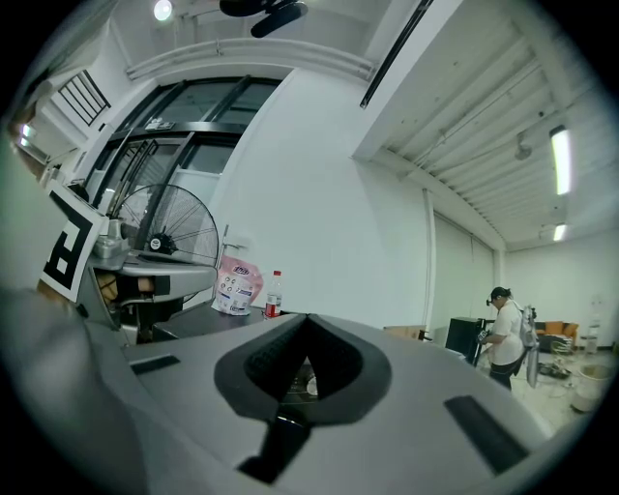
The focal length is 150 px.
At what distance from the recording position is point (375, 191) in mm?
1432

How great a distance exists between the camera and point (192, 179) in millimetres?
1347

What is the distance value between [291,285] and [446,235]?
2.54 meters

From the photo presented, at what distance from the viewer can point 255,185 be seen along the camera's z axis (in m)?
1.15

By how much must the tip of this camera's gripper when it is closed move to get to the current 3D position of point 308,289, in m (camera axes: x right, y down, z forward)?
(-0.021, 0.293, 0.989)

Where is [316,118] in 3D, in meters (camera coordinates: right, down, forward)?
(0.062, -1.552, 1.452)

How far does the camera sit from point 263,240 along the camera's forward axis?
1.08 m

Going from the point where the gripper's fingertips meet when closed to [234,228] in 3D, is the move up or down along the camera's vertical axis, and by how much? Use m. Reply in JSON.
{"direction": "up", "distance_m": 0.179}

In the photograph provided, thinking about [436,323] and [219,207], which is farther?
[436,323]

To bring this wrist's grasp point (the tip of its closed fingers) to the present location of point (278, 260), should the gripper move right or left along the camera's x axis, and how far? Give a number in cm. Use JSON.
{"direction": "left", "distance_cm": 24.8}

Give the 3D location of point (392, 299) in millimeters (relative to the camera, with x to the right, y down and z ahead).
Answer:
(777, 526, 1253)

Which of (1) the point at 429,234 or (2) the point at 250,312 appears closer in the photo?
(2) the point at 250,312

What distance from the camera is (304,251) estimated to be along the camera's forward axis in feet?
3.73

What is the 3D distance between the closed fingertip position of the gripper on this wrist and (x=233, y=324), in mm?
509

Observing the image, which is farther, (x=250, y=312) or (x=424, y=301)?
(x=424, y=301)

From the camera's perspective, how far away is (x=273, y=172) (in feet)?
3.93

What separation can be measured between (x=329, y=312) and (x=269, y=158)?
1.47 metres

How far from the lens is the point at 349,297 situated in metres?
1.16

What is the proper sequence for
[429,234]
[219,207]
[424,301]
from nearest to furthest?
[219,207] → [424,301] → [429,234]

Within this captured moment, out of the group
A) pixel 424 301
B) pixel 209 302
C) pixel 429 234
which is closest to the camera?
pixel 209 302

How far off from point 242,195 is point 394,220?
1.50 m

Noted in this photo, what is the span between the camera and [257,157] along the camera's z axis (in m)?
1.19

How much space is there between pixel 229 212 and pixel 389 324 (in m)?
1.74

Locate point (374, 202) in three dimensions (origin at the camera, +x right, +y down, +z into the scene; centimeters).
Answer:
(65.0, -43.7, 140.0)

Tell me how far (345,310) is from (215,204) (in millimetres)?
1390

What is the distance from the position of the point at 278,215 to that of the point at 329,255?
53.2 centimetres

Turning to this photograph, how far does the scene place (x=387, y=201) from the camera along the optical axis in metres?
1.45
